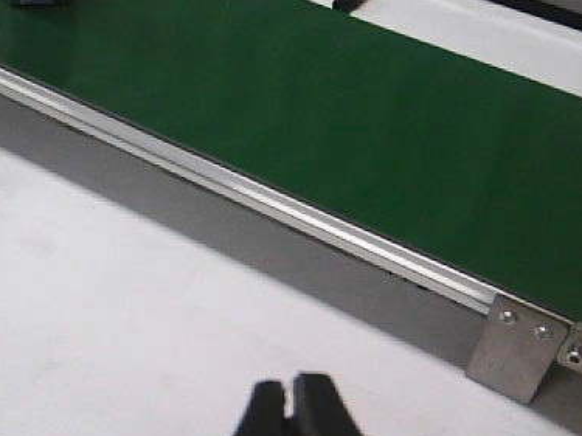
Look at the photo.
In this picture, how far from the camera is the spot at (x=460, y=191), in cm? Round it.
37 cm
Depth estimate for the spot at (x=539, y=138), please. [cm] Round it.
40 cm
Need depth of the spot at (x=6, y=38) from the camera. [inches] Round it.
17 in
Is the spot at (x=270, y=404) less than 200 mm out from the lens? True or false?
True
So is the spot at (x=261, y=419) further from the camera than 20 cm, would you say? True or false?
False
